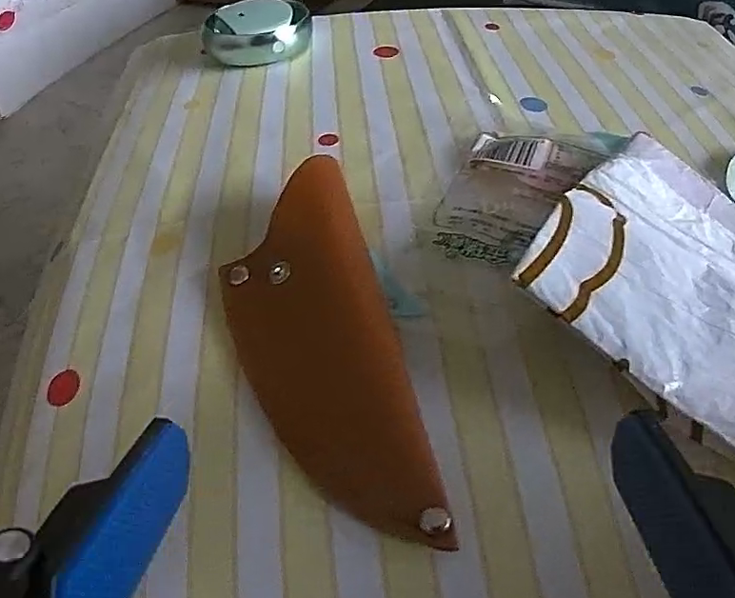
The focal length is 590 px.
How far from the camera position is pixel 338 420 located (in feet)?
0.562

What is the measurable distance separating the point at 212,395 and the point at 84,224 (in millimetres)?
121

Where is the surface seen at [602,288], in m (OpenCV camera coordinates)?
(0.076, -0.003, 0.179)

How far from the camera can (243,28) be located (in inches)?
12.57

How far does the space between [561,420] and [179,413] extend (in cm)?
12.3

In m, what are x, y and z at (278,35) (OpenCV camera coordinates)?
(-0.055, -0.156, 0.323)

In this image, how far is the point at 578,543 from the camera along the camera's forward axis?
150mm

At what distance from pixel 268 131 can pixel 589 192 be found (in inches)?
6.29

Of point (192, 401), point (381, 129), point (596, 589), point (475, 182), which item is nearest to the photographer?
point (596, 589)

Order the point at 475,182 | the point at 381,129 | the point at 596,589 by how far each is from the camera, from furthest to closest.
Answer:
the point at 381,129 → the point at 475,182 → the point at 596,589

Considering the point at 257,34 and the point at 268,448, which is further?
the point at 257,34

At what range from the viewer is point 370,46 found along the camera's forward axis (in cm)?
34.3

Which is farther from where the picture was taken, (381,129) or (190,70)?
(190,70)

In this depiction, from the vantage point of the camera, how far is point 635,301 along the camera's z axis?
0.178 metres

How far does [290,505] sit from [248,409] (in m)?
0.036

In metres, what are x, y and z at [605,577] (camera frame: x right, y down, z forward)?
(0.065, 0.079, 0.142)

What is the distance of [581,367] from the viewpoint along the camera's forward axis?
189 millimetres

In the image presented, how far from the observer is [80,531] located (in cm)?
7.5

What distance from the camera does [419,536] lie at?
15.1 cm

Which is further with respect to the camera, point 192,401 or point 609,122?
point 609,122

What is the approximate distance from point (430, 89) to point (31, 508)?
274 mm

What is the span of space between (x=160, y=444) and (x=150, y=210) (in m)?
0.173

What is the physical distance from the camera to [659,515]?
0.085 meters
